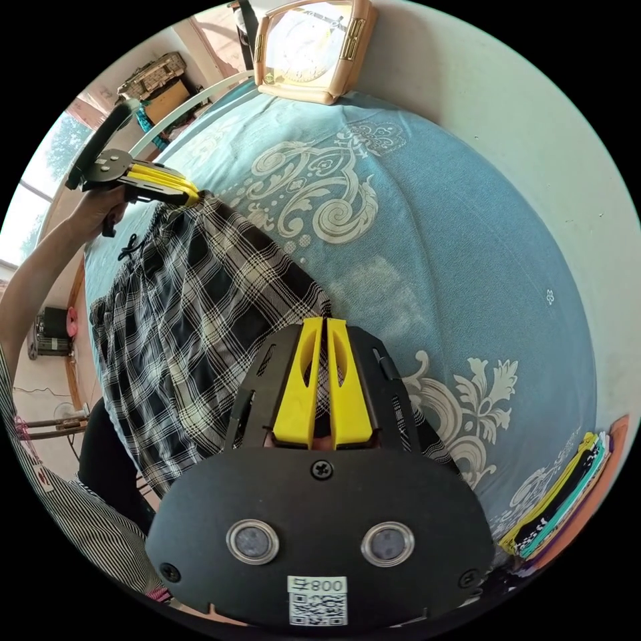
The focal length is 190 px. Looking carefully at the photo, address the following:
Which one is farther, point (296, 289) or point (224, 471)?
point (296, 289)

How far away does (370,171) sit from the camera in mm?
193

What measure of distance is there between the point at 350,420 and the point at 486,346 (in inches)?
7.75

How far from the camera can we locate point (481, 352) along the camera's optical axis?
0.159 m

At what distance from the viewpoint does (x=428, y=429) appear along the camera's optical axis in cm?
15.6

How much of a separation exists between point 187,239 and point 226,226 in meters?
0.069

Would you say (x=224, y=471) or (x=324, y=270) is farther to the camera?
(x=324, y=270)

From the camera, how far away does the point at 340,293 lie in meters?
0.189

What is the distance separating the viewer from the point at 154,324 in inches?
8.43

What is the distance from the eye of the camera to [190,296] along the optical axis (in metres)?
0.208

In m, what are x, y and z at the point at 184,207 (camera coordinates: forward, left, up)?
(0.225, 0.221, 0.197)

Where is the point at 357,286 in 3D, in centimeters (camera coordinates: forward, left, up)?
(18.4, -3.9, 4.2)

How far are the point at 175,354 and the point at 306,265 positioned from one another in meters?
0.203

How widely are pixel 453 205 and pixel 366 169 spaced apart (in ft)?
0.403

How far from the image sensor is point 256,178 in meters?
0.224

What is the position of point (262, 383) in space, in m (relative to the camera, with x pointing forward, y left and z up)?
(0.076, 0.024, -0.024)

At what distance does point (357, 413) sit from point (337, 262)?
164mm

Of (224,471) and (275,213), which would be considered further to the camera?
(275,213)

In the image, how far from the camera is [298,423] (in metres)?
0.063

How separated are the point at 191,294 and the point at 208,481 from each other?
0.765ft

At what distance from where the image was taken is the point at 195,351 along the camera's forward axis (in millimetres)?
198
